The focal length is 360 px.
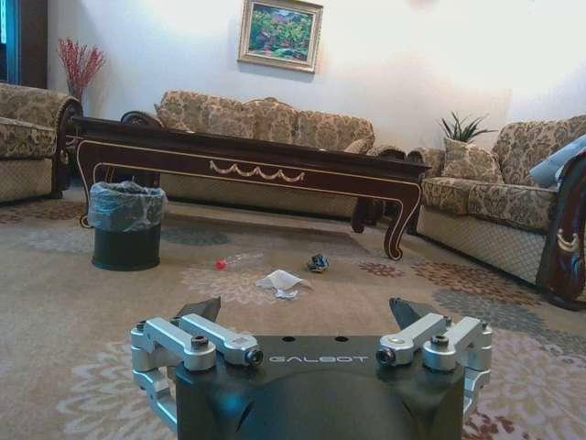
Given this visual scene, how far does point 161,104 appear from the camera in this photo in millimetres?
3340

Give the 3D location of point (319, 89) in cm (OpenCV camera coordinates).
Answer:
(33.4, -137.7, 374.5)

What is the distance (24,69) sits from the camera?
3.170 metres

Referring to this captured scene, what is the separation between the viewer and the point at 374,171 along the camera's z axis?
5.893 ft

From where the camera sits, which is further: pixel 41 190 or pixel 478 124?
pixel 478 124

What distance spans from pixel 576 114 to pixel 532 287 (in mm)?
2252

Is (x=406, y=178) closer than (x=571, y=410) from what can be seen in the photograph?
No

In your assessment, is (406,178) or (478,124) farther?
(478,124)

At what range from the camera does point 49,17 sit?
3.424m

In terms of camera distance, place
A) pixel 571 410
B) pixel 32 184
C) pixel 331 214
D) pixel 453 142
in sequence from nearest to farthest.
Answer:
pixel 571 410, pixel 32 184, pixel 453 142, pixel 331 214

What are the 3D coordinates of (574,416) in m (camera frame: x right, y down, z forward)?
(0.585, 0.398, 0.723)

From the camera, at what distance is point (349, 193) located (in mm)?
1773

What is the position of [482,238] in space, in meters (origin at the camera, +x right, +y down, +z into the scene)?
(1.067, 0.097, 1.940)

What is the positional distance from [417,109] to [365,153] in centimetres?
121.6

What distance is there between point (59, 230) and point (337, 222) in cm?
195.0

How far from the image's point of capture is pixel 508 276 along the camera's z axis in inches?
72.19

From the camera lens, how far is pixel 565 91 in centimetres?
322.8

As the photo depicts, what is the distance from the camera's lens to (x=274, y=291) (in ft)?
3.976

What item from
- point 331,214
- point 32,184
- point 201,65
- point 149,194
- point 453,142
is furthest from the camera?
point 201,65

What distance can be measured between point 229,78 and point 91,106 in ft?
4.620

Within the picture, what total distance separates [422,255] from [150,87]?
305.6 cm

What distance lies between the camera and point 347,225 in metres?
2.884

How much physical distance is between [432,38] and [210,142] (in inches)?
126.48
